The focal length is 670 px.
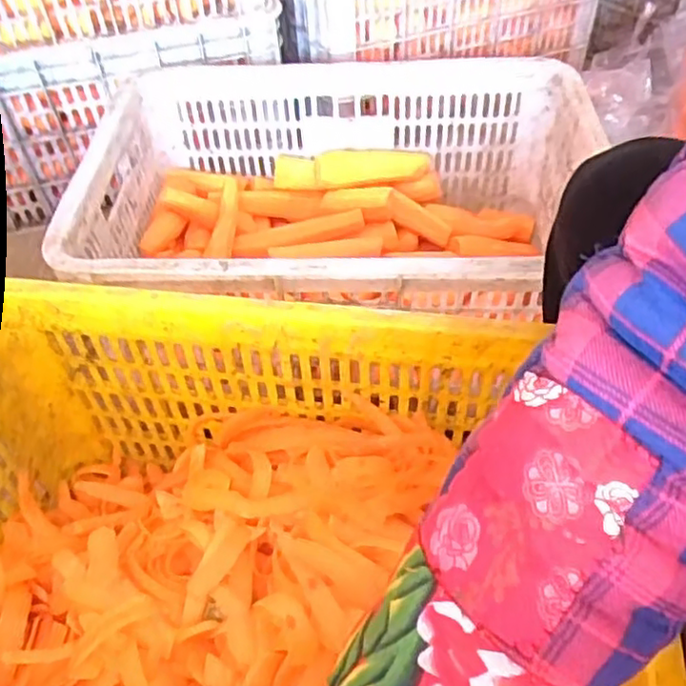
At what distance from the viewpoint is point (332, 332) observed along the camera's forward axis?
51.6cm

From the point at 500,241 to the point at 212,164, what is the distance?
0.39m

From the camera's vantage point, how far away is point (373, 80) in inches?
31.36

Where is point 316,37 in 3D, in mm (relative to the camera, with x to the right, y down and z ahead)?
(-40, -464, 1025)

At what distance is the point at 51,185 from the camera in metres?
1.01

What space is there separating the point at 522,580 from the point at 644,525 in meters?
0.04

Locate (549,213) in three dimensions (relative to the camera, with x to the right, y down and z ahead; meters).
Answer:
(0.252, -0.158, 0.823)

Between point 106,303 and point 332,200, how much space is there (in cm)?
38.2

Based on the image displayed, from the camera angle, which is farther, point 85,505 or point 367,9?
point 367,9

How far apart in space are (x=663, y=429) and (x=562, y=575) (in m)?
0.06

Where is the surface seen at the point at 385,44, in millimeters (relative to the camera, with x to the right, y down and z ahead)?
(66, -465, 1049)

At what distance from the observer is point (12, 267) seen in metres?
1.10

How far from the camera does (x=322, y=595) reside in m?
0.42

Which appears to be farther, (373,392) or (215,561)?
(373,392)

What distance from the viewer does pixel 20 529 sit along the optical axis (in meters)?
0.61

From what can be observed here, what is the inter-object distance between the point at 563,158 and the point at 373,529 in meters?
0.52

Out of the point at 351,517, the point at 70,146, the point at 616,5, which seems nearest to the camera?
the point at 351,517

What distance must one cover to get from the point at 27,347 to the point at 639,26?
3.918 feet

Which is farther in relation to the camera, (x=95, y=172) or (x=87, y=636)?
(x=95, y=172)

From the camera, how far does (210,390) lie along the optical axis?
23.57 inches

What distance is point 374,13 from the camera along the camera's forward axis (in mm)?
1000

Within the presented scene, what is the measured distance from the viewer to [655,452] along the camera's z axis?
219 millimetres

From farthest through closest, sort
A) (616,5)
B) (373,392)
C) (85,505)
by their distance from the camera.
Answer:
1. (616,5)
2. (85,505)
3. (373,392)
